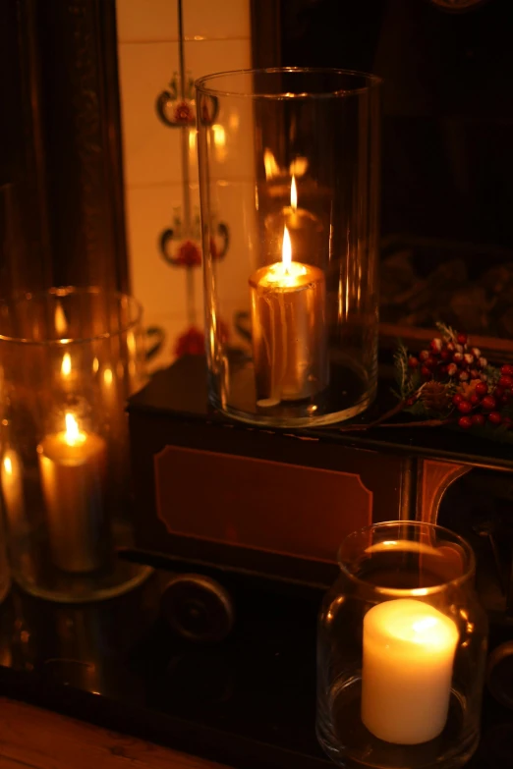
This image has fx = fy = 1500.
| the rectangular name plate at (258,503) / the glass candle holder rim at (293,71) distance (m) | 0.37 |
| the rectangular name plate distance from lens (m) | 1.27 |
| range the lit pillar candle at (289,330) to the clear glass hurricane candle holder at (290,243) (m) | 0.07 |
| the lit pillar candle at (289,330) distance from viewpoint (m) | 1.25 |
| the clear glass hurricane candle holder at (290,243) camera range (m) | 1.26 |
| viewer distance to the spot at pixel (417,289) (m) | 1.40 |
